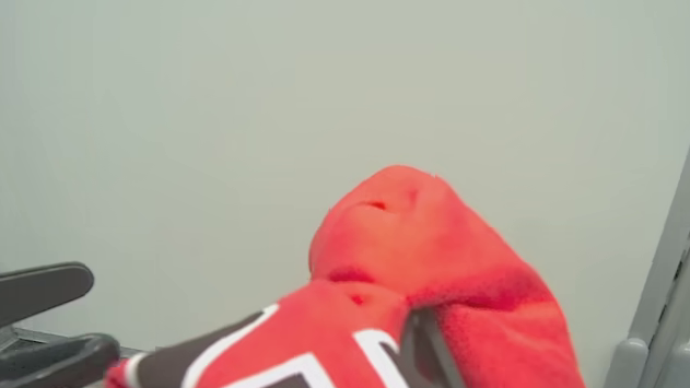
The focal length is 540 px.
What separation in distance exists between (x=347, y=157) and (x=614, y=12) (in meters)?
0.324

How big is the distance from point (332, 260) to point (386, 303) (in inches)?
0.76

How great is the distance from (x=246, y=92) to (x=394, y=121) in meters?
0.181

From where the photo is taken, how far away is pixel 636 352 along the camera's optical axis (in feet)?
2.108

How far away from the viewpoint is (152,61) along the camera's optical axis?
0.682 meters

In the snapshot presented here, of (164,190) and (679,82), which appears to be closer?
(679,82)

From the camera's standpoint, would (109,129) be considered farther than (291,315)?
Yes

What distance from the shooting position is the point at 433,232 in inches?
4.51

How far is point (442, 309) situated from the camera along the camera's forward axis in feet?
0.337

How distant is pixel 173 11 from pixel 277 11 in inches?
4.93

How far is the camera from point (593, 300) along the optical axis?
2.136 feet

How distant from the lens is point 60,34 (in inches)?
27.38

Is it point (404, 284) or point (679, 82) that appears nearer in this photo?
point (404, 284)

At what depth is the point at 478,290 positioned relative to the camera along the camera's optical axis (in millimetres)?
106

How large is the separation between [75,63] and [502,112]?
1.721 ft

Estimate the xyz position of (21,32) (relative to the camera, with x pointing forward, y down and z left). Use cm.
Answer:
(70.5, -19.9, 40.3)

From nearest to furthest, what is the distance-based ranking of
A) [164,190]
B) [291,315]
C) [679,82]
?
[291,315]
[679,82]
[164,190]

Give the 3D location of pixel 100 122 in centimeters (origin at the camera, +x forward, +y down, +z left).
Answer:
(72.2, -9.0, 31.7)

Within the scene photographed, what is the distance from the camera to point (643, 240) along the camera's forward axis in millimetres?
619

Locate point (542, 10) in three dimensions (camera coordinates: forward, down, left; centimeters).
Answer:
(57.7, -18.9, -20.6)

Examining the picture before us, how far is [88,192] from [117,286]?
0.477 ft

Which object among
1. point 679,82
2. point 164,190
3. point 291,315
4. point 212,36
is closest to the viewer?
point 291,315

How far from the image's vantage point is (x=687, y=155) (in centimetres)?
58.6
